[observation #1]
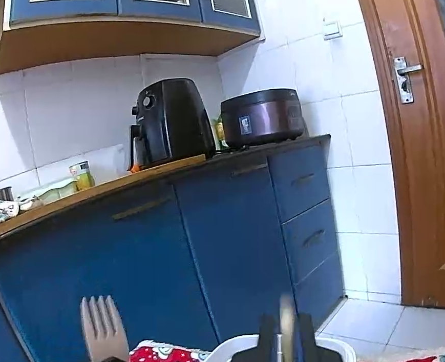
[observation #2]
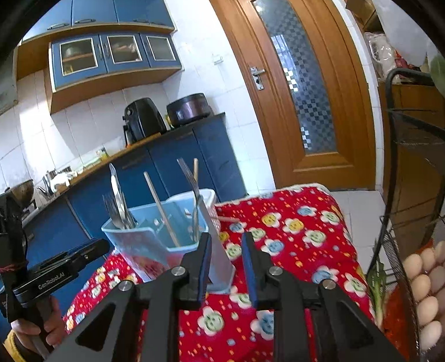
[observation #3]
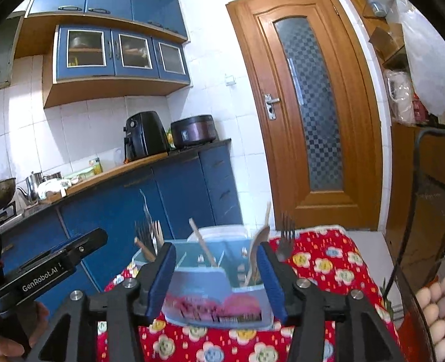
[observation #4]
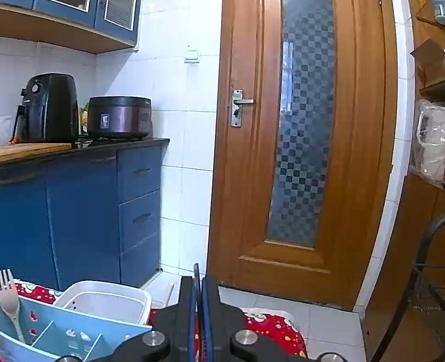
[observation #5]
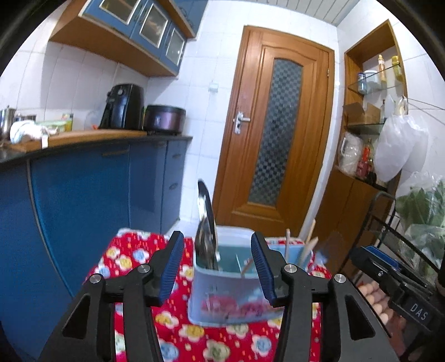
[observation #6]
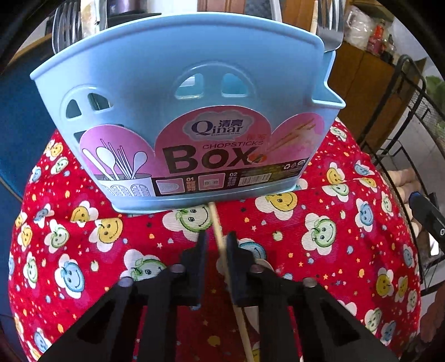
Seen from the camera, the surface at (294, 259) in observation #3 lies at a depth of 362 mm.
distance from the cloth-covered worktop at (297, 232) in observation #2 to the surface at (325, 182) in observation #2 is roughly 1156 mm
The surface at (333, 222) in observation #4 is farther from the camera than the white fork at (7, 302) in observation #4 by 1061 mm.
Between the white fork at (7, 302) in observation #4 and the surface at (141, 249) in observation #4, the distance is 1189 mm.
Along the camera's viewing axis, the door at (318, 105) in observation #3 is 1102 mm out.
